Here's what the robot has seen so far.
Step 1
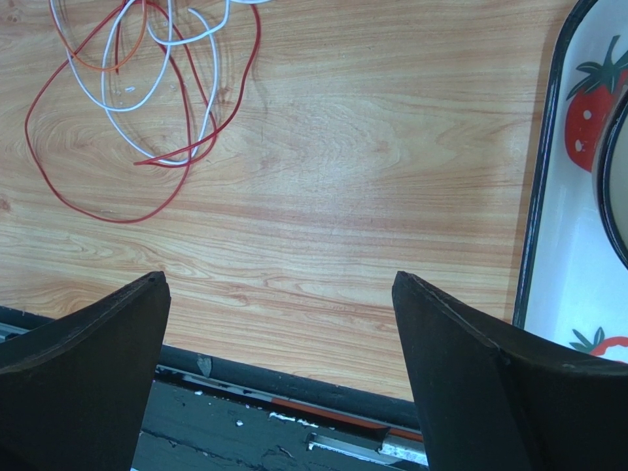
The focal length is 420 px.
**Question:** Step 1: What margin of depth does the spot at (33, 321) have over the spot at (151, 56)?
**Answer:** ~14.3cm

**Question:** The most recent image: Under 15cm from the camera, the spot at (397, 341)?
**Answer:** no

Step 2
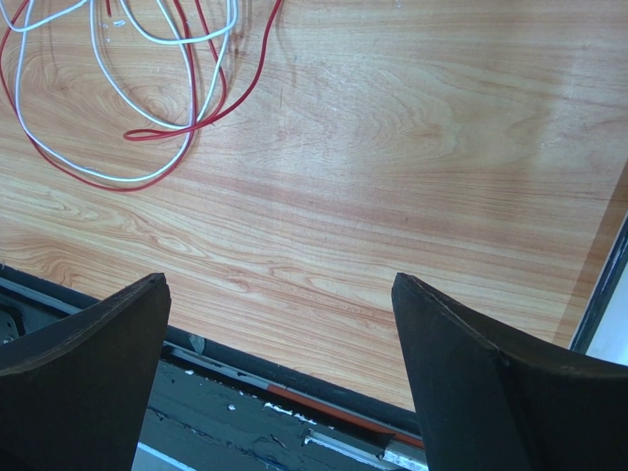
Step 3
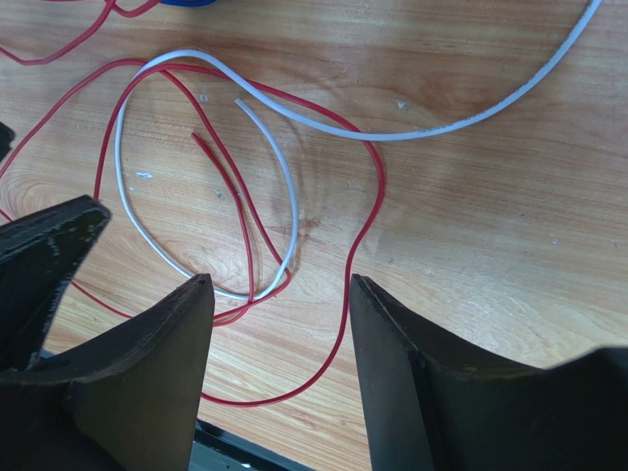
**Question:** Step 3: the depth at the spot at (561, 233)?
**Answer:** ~13.2cm

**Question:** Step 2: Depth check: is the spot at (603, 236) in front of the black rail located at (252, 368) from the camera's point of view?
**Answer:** yes

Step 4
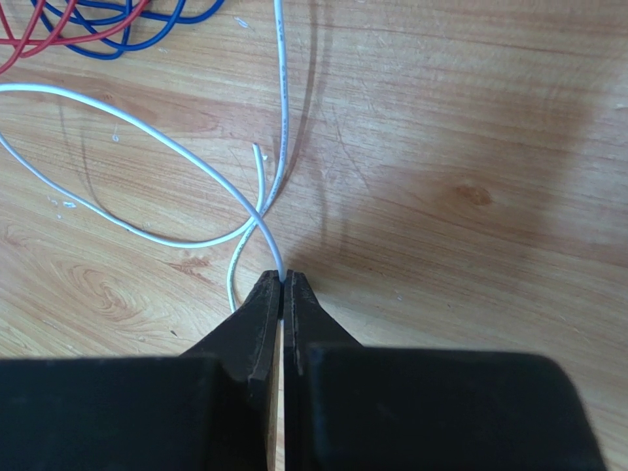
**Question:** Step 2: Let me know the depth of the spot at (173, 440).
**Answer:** ~37.6cm

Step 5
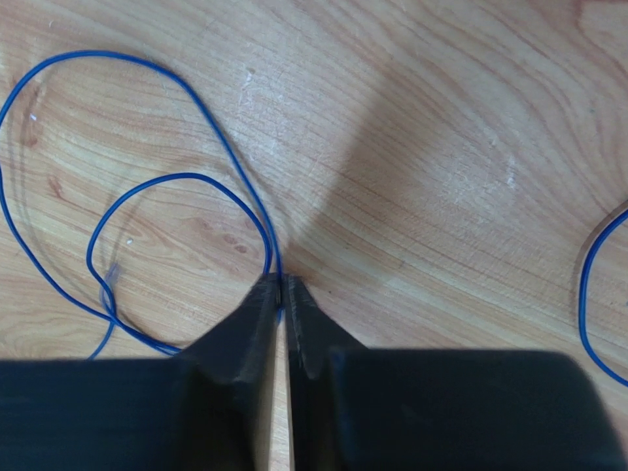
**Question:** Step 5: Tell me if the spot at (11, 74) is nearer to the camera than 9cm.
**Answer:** no

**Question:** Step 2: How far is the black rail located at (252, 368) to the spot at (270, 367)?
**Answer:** ~2.0cm

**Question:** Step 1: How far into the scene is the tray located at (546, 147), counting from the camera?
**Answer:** ~20.7cm

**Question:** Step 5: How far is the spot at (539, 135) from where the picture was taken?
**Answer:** ~12.3cm

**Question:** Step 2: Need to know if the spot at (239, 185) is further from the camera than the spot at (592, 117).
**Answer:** yes

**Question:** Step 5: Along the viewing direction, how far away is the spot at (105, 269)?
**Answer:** ~16.6cm

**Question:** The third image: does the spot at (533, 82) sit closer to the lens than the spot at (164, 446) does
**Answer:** no

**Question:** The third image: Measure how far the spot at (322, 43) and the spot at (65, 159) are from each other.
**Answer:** ~14.4cm

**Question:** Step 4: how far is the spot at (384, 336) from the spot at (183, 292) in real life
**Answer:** ~8.9cm

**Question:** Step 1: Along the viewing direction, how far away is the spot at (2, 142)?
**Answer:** ~35.4cm

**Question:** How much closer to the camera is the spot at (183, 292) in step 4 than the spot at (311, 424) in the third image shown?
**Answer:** 7.2cm

